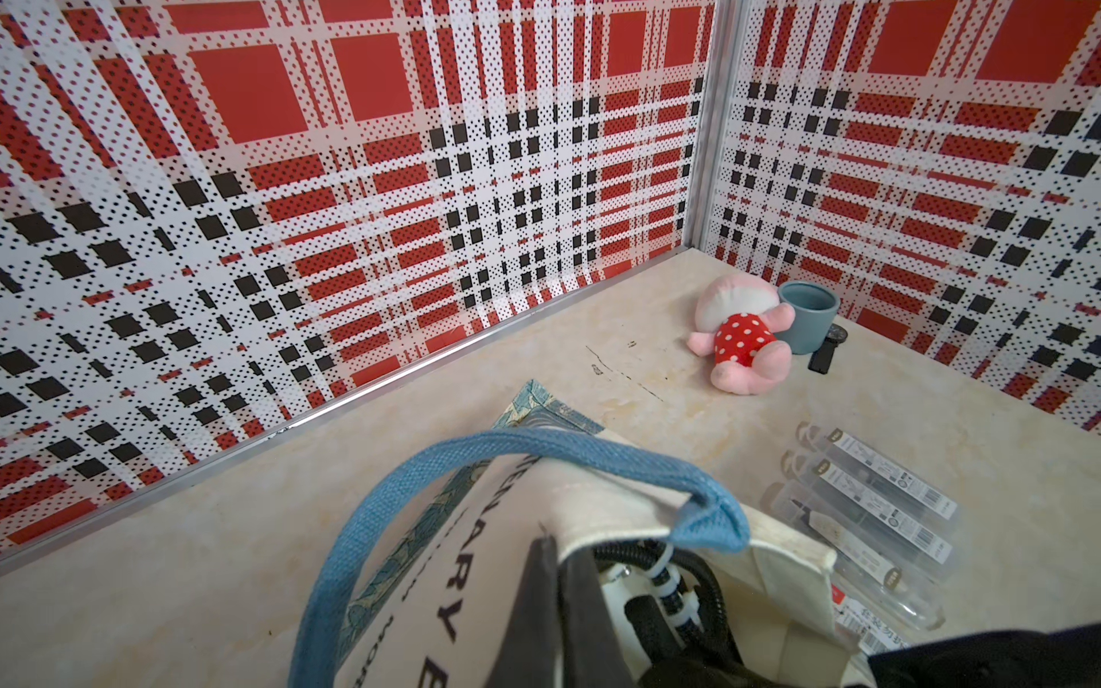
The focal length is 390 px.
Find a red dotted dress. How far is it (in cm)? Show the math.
Pixel: (743, 333)
Edge pixels: (718, 363), (761, 320)
Size in the image = sqrt((761 - 718)^2 + (363 - 320)^2) = 61 px
Physical size ≈ 7.4 cm
Distance = focal length * physical size / size in the image = 390 * 7.4 / 61 = 47.3 cm
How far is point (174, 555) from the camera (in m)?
0.398
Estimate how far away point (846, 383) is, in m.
0.513
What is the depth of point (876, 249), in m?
0.591
